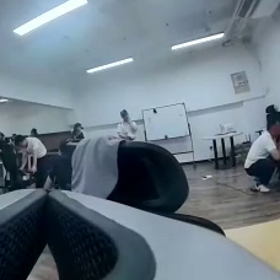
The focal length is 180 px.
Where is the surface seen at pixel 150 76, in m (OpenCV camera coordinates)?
(0.369, -1.770, 5.427)

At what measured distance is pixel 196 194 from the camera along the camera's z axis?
3476 millimetres

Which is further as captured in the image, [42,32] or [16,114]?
[16,114]

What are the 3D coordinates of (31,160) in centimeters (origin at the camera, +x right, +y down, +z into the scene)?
(-194.6, 45.6, 309.4)

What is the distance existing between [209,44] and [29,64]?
4971 millimetres

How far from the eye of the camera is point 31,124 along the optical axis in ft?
15.976

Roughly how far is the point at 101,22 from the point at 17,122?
3.652 metres

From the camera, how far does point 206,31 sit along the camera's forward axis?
14.940ft

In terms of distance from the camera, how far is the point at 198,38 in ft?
13.998

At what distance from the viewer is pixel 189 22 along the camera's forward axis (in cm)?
429.8

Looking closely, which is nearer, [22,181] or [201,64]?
[22,181]

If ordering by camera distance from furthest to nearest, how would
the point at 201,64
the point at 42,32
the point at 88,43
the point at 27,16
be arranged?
the point at 201,64
the point at 88,43
the point at 42,32
the point at 27,16

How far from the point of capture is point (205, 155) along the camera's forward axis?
5533 mm

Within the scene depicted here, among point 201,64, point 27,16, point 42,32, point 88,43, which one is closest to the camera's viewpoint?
point 27,16

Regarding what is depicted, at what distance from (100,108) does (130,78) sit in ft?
4.300

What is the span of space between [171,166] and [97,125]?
5.465m

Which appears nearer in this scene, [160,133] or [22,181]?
[22,181]

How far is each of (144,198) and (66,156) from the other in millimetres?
1370

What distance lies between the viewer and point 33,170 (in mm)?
3121

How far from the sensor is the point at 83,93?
565.0cm

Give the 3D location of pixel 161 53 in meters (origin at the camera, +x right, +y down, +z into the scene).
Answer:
(0.754, -2.430, 5.365)

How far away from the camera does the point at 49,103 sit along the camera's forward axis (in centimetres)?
474.7

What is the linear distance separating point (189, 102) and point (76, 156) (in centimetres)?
529.7
